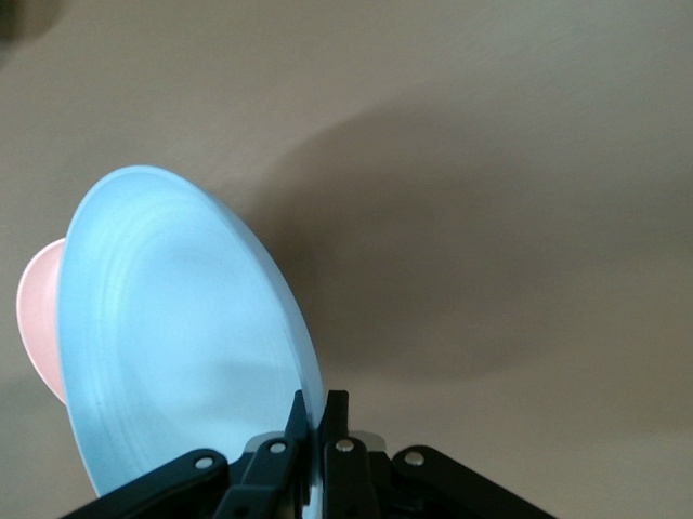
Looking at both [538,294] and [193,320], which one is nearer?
[193,320]

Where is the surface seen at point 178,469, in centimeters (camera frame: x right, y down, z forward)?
(-4.4, 5.3, 10.6)

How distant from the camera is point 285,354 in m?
0.181

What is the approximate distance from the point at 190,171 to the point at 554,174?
0.825 feet

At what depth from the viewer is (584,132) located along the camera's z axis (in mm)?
241

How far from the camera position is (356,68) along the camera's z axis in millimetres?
262

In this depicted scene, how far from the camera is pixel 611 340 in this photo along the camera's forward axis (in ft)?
0.899

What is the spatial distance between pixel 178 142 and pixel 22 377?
12.26 inches

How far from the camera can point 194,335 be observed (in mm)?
208

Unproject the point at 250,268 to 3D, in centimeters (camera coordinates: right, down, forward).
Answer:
(-4.2, 0.3, 18.0)

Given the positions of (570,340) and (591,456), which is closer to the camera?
(570,340)

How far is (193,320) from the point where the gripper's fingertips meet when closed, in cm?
8.4

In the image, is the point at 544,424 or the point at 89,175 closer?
the point at 544,424

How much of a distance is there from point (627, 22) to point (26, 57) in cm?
40.2

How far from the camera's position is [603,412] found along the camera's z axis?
291 millimetres

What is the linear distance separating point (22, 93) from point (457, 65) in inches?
12.93

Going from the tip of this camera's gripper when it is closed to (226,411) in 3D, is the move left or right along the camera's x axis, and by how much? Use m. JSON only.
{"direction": "left", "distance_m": 0.050}

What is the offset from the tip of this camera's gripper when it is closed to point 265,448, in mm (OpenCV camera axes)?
(-12, -7, -47)

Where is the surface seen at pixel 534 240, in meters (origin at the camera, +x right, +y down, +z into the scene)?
(0.118, -0.013, 0.267)

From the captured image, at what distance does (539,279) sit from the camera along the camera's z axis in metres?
0.274

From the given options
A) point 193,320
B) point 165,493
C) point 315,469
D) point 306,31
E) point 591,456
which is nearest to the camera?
point 165,493

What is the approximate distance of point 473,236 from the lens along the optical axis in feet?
0.907

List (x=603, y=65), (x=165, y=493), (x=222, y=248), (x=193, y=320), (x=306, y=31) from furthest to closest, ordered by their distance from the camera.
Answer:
1. (x=306, y=31)
2. (x=603, y=65)
3. (x=193, y=320)
4. (x=222, y=248)
5. (x=165, y=493)

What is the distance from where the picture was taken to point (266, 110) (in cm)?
28.4

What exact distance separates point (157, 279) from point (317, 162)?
5.22 inches

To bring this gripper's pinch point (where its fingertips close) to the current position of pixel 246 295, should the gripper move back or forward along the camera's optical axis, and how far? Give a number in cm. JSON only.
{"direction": "forward", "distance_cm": 2.1}

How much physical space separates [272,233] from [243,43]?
0.128 m
